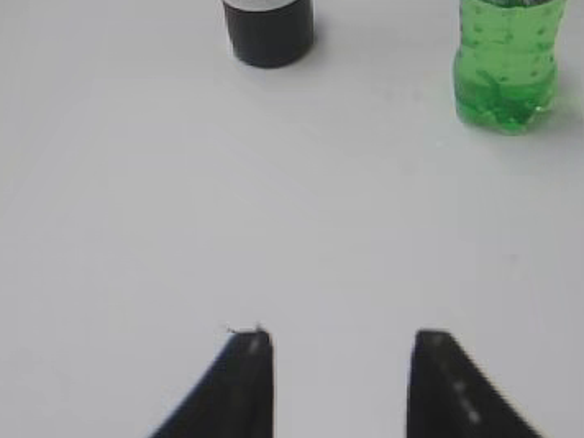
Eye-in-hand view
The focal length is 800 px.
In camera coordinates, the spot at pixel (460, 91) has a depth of 48.6 cm.
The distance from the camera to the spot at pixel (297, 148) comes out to 49.7 cm.
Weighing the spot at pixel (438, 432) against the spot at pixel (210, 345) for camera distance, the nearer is the spot at pixel (438, 432).
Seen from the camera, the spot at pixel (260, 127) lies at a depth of 51.2 cm.
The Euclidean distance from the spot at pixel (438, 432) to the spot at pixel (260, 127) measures 42.6 cm.
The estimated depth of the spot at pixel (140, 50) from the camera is 57.4 cm.
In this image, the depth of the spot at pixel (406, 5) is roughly 58.5 cm.
